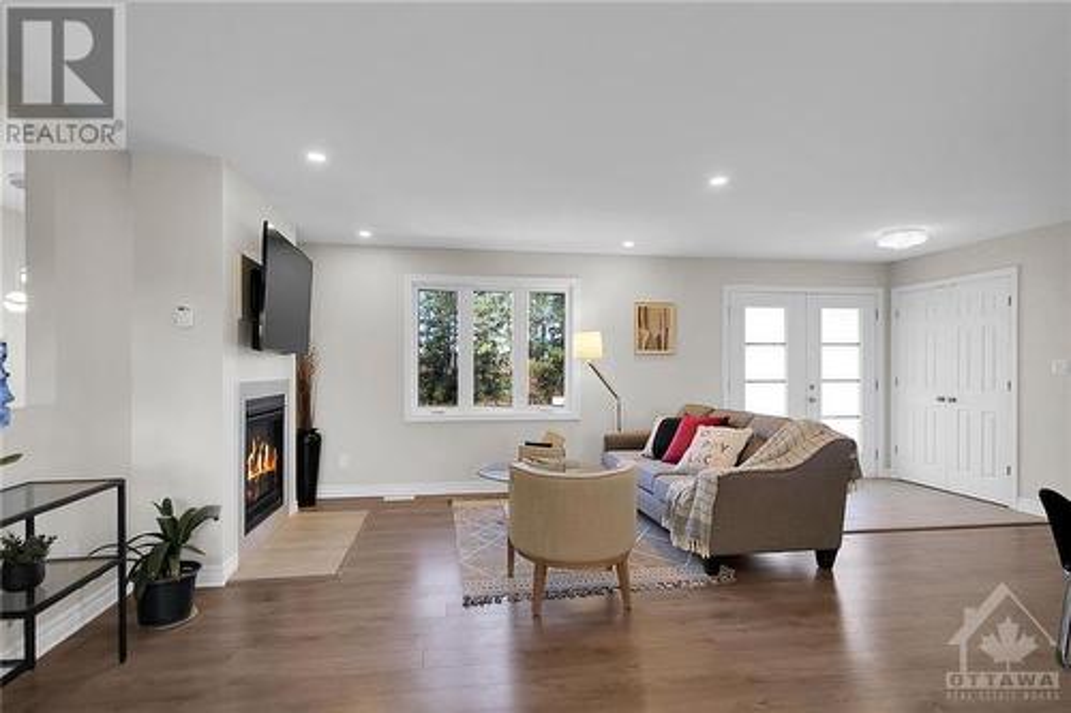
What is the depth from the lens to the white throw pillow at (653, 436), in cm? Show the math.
Edge pixels: (660, 415), (646, 457)
Physical span parallel to the image plane ~ 40.2 cm
Span in pixels = sqrt((660 - 646)**2 + (457 - 415)**2) = 44 px
Focal length ~ 540 px
Depth = focal length * physical span / span in pixels = 540 * 40.2 / 44 = 493.4 cm
